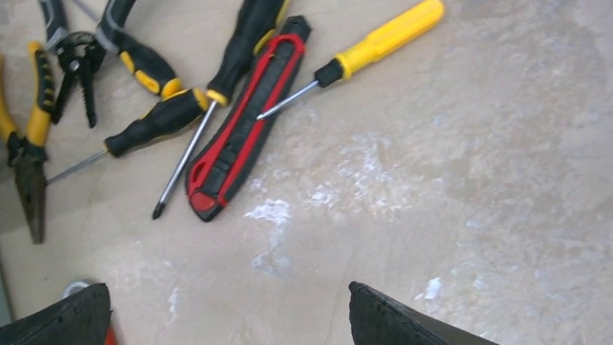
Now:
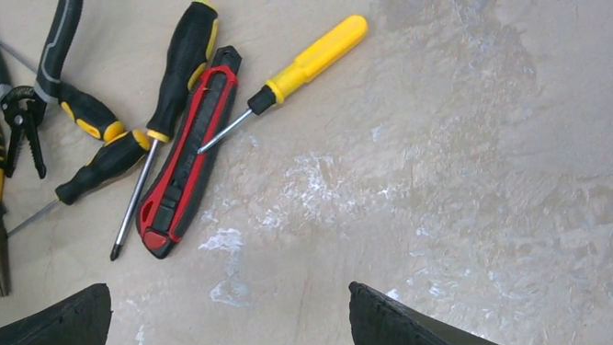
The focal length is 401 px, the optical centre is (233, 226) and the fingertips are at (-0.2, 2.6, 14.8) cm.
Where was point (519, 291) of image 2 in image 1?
[563, 292]
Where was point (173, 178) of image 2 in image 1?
[228, 141]
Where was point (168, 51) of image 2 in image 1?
[239, 12]
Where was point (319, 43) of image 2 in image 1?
[393, 23]
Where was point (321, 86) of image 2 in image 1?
[388, 67]
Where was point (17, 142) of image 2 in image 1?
[69, 88]
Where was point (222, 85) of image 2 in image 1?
[290, 53]
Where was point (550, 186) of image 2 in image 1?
[607, 192]
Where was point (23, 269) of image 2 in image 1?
[59, 218]
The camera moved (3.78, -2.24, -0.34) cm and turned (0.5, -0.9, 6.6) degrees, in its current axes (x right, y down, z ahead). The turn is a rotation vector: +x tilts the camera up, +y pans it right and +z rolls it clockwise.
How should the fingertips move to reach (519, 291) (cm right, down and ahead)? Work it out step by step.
In image 1: (563, 292)
Lens distortion: small
Without the rotation = (563, 292) rotated by (-0.5, 0.9, -6.6) degrees = (580, 257)
Parallax in x = 580 - 519 = 61 px
Pixels from centre = 580 - 233 = 347 px
Depth = (focal length * move right - pixels from centre * move ahead) / parallax = (401 * 3.78 - 347 * (-0.34)) / 61 = (1515.78 - (-117.98)) / 61 = 1633.76 / 61 = 26.8 cm
Right of the camera: about 19.4 cm
Down from the camera: about 4.4 cm
From the fingertips = (right, down, depth) - fingertips = (19.4, 4.4, 26.8) - (-0.2, 2.6, 14.8) = (19.6, 1.8, 12.0) cm
Is that point where the fingertips would close? no
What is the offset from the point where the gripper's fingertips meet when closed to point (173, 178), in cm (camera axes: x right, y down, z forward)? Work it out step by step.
In image 1: (228, 141)
Lens distortion: small
Without the rotation = (228, 141) rotated by (-0.5, 0.9, -6.6) degrees = (225, 145)
Parallax in x = 225 - 173 = 52 px
Pixels from centre = 225 - 233 = -8 px
Depth = (focal length * move right - pixels from centre * move ahead) / parallax = (401 * 3.78 - (-8) * (-0.34)) / 52 = (1515.78 - 2.72) / 52 = 1513.06 / 52 = 29.1 cm
Right of the camera = (x - centre x) * depth / focal length = (173 - 233) * 29.1 / 401 = -4.4 cm
Down from the camera = (y - centre y) * depth / focal length = (178 - 226) * 29.1 / 401 = -3.5 cm
From the fingertips = (right, down, depth) - fingertips = (-4.4, -3.5, 29.1) - (-0.2, 2.6, 14.8) = (-4.2, -6.1, 14.3) cm
Is that point where the fingertips would close? no
